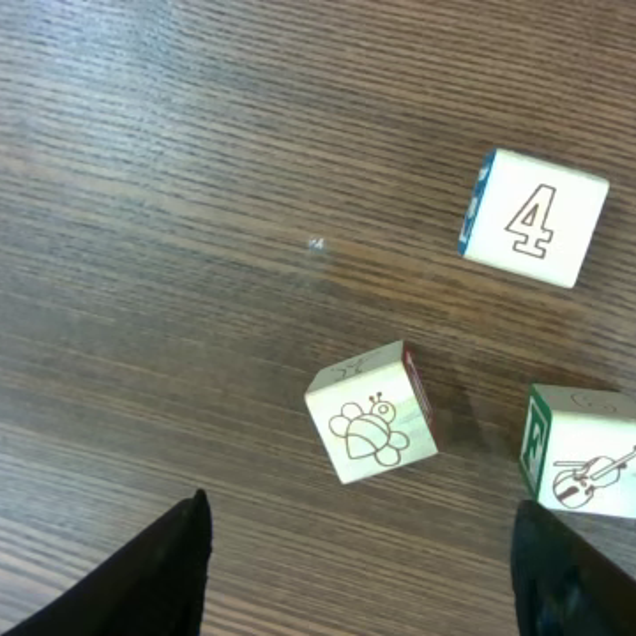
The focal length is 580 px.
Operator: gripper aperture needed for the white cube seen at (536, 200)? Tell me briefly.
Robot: Probably around 32 mm.
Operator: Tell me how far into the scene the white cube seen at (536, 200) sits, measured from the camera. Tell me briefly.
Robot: Approximately 147 mm.
